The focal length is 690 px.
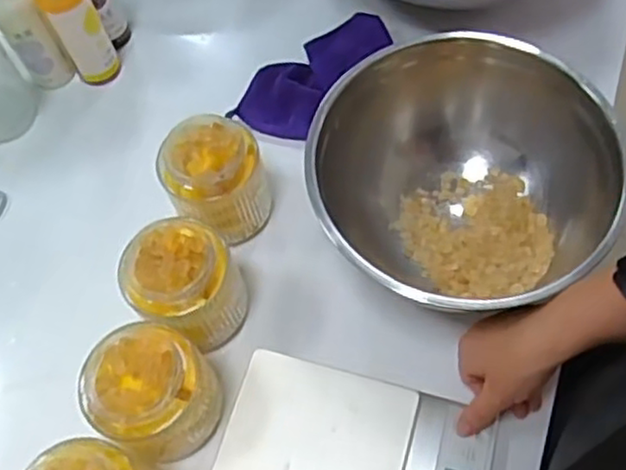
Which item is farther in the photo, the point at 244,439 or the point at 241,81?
the point at 241,81

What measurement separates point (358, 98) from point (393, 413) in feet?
0.873

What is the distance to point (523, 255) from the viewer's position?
24.04 inches

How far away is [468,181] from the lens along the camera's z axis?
26.29 inches

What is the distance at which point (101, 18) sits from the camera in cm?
74.5

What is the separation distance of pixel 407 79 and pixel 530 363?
0.884ft

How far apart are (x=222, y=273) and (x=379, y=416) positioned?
6.61 inches

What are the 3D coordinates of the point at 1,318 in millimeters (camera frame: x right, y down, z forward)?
(-316, 83, 729)

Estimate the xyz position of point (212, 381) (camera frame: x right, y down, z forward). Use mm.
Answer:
(-81, 119, 580)

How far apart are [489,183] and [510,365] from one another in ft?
0.735

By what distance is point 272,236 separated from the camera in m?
0.677

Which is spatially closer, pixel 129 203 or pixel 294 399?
pixel 294 399

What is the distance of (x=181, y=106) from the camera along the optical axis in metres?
0.820

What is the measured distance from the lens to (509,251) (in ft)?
2.031

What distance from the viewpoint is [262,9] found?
33.83 inches

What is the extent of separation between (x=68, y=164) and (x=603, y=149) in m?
0.542

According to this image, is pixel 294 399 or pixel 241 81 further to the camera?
pixel 241 81

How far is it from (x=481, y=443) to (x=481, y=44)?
34.1 centimetres

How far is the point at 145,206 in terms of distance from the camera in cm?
79.6

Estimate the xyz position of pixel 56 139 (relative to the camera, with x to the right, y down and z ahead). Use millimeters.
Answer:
(-272, -103, 749)

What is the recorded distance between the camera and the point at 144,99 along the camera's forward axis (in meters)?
0.795
